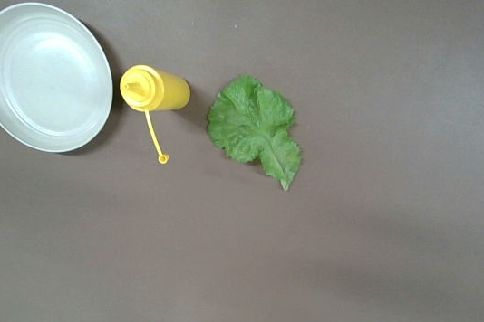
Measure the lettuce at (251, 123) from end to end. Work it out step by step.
Actual size ~ 14.2 cm
Edges: (215, 101), (300, 152)
Size in the image = sqrt((300 - 215)**2 + (152 - 101)**2) = 99 px
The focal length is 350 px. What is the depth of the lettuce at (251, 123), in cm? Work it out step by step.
Distance = focal length * actual size / size in the image = 350 * 14.2 / 99 = 50.2 cm
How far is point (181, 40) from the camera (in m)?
0.484
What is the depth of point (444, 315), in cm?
58.2
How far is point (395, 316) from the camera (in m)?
0.590
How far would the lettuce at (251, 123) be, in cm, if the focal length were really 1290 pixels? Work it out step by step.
Distance = focal length * actual size / size in the image = 1290 * 14.2 / 99 = 185.0 cm
